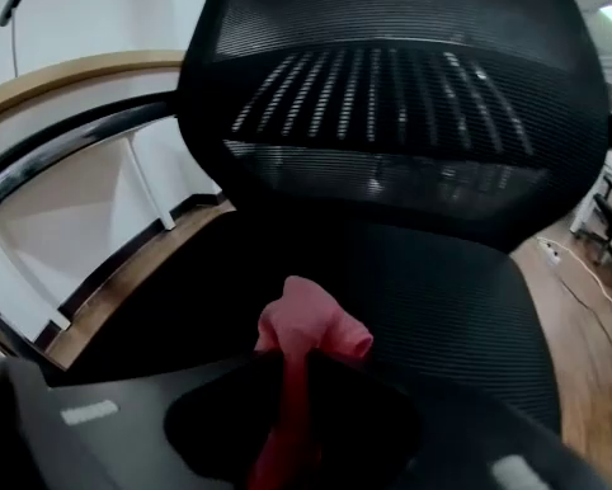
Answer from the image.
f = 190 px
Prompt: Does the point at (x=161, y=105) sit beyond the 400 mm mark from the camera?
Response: No.

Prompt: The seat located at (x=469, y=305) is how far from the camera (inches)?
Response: About 5.9 in from the camera.

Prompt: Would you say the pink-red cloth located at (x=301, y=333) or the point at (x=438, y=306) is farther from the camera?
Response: The point at (x=438, y=306) lies farther out.

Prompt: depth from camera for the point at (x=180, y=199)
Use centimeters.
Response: It's roughly 133.5 cm from the lens.

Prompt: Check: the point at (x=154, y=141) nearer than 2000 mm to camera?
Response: Yes.

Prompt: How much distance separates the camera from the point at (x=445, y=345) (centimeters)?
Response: Estimated at 12.8 cm.

